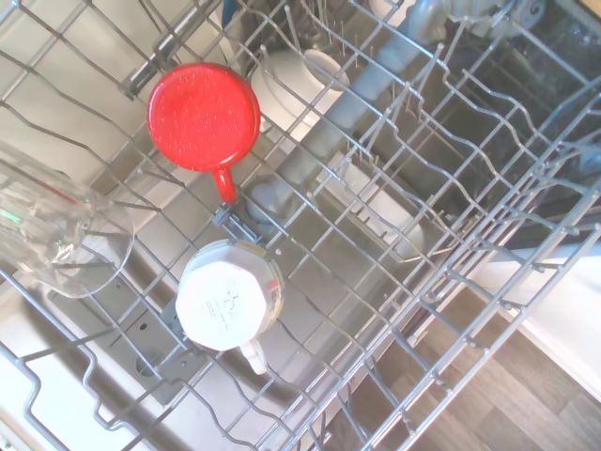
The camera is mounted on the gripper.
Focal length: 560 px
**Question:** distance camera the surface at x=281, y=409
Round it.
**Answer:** Somewhere near 73 centimeters.

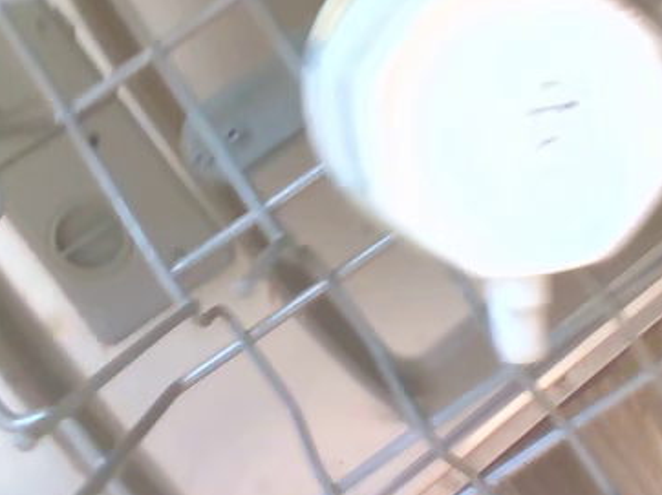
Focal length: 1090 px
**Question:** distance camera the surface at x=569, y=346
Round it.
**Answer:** Somewhere near 61 centimeters.

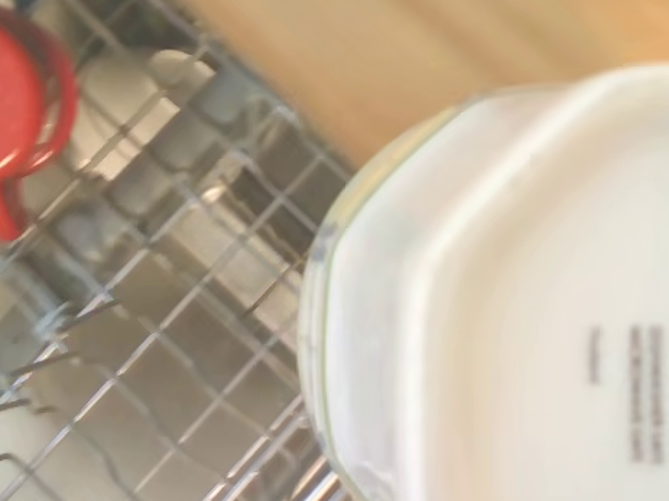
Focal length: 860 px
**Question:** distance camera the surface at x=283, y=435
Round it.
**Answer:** Somewhere near 46 centimeters.

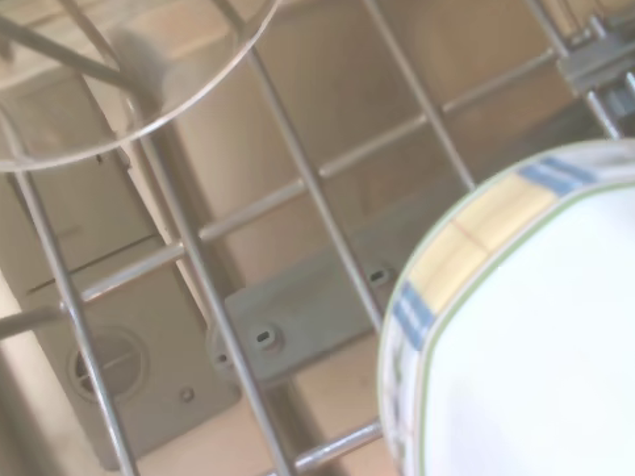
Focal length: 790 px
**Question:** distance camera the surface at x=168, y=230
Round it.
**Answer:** Somewhere near 43 centimeters.

